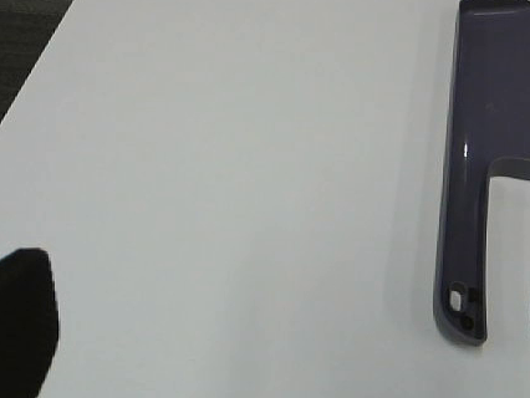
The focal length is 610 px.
Question: If the hand keeps moving straight where it points, how far until the fingertips are level with the purple dustpan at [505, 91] (meters)? Answer in JSON.
Answer: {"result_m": 0.393}

Question: Align with the purple dustpan: left or right? Answer in JSON.
Answer: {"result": "right"}

